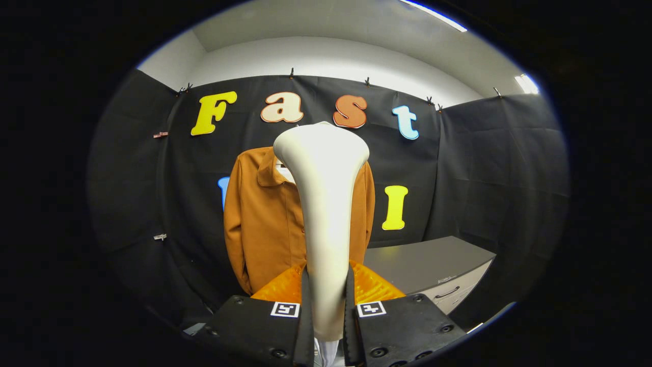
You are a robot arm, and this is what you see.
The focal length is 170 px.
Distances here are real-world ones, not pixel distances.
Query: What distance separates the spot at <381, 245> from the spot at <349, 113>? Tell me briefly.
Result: Close to 931 mm.
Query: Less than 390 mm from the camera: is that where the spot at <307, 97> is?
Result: No.
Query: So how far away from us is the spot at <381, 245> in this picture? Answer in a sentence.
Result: The camera is 964 mm from the spot at <381, 245>.
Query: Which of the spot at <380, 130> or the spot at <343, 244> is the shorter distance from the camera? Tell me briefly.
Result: The spot at <343, 244>, by the look of it.
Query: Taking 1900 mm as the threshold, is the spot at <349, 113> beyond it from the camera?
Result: No.
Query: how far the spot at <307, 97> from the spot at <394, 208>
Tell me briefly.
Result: ~905 mm
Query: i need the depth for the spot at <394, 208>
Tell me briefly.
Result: Roughly 955 mm from the viewpoint.
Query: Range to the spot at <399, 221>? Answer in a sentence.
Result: I'd say 973 mm.
